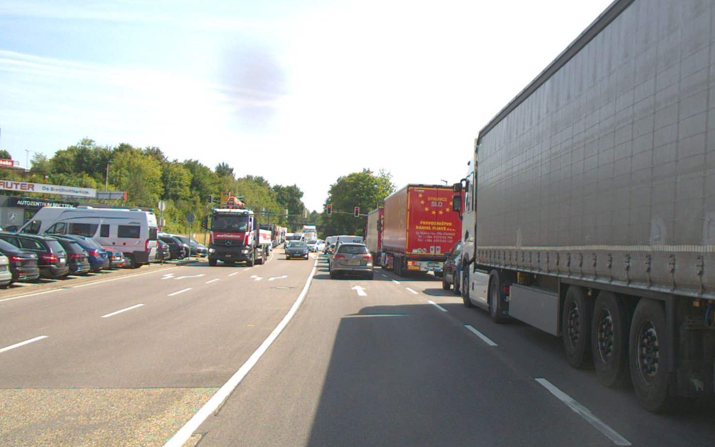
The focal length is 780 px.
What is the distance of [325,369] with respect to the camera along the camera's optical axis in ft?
31.3

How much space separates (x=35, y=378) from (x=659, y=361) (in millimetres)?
6710

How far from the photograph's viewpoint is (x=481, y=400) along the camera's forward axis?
7.65 meters

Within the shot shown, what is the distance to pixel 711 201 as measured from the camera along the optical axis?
5.84 meters

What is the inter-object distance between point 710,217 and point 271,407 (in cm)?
418

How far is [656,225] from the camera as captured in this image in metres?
6.92

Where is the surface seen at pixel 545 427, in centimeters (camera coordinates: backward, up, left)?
(-644, -164, -159)

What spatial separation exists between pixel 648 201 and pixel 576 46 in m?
3.45

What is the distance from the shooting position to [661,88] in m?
6.99

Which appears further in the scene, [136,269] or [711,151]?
[136,269]

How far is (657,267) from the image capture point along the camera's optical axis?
6827 millimetres

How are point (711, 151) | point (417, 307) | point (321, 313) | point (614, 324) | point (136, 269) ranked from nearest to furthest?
point (711, 151), point (614, 324), point (321, 313), point (417, 307), point (136, 269)

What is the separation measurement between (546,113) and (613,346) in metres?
4.04

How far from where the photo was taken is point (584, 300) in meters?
9.45

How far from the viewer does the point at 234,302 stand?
19.8 m

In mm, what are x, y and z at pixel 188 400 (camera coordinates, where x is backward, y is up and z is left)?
(-7649, -1653, 1653)

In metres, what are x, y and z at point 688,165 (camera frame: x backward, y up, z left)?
(-6.26, 0.45, -2.72)

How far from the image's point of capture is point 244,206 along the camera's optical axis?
153ft

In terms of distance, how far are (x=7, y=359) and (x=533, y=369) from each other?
685 centimetres

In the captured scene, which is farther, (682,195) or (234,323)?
(234,323)

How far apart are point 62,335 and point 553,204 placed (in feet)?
26.5

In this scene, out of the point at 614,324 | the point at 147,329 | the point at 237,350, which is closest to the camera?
the point at 614,324

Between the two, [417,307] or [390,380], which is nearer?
[390,380]
